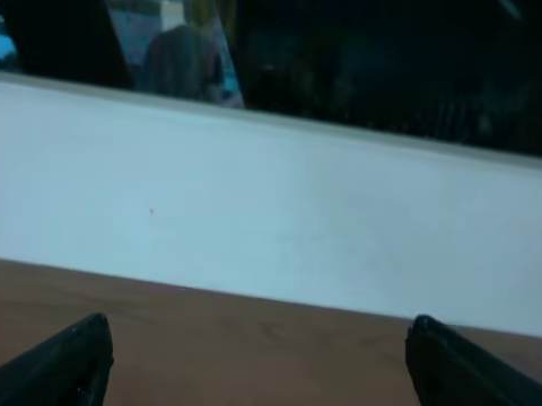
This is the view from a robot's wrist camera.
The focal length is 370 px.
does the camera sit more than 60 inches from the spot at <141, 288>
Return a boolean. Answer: false
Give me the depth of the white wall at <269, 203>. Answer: 28.0 inches
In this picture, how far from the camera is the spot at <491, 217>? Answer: 29.1 inches
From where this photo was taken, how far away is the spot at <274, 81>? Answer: 26.2 inches
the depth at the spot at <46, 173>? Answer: 26.6 inches
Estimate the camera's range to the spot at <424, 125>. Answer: 27.8 inches
